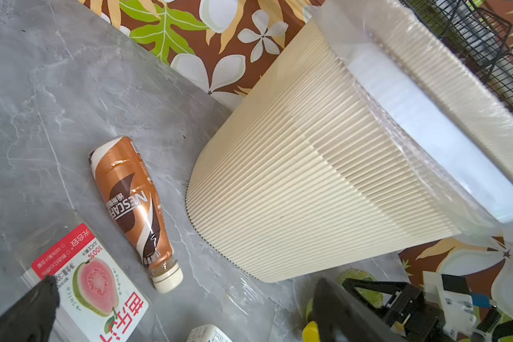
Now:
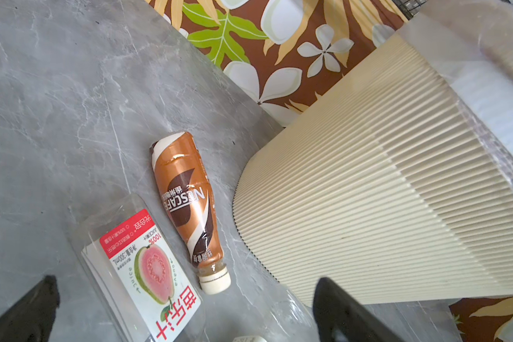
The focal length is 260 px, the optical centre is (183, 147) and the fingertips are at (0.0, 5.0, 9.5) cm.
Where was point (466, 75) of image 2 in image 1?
[359, 57]
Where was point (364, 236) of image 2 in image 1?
[298, 213]
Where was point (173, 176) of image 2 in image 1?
[114, 183]
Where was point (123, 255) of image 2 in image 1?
[59, 276]
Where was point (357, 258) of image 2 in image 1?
[296, 233]
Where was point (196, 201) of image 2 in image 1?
[139, 205]
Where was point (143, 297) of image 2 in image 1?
[85, 313]
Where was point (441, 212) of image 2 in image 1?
[356, 183]
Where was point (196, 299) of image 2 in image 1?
[143, 303]
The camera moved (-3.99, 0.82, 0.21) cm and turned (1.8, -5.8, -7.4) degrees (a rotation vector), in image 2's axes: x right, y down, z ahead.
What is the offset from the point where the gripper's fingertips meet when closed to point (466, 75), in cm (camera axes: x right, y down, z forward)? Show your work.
In image 1: (359, 57)
Lens distortion: small
Without the rotation = (359, 57) rotated by (-1.8, 5.8, 7.4) degrees = (409, 86)
Parallax in x = 409 - 466 = -57 px
Pixels from centre = 409 - 183 = 226 px
Depth = (focal length * move right - pixels from centre * move ahead) / parallax = (260 * (-3.99) - 226 * 0.21) / (-57) = (-1037.4 - 47.46) / (-57) = -1084.86 / (-57) = 19.0 cm
Right of the camera ~ 20.8 cm
Down from the camera ~ -4.9 cm
From the fingertips = (right, down, depth) - fingertips = (20.8, -4.9, 19.0) - (0.0, 5.0, 9.5) = (20.8, -9.9, 9.5) cm
If I closed now, would that point be between the fingertips? no
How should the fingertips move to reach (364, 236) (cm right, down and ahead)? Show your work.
In image 1: (298, 213)
Lens distortion: small
Without the rotation = (298, 213) rotated by (-1.8, 5.8, 7.4) degrees = (321, 242)
Parallax in x = 321 - 364 = -43 px
Pixels from centre = 321 - 183 = 138 px
Depth = (focal length * move right - pixels from centre * move ahead) / parallax = (260 * (-3.99) - 138 * 0.21) / (-43) = (-1037.4 - 28.98) / (-43) = -1066.38 / (-43) = 24.8 cm
Right of the camera ~ 17.2 cm
Down from the camera ~ 8.0 cm
From the fingertips = (right, down, depth) - fingertips = (17.2, 8.0, 24.8) - (0.0, 5.0, 9.5) = (17.2, 3.0, 15.3) cm
If I closed now, would that point be between the fingertips? no
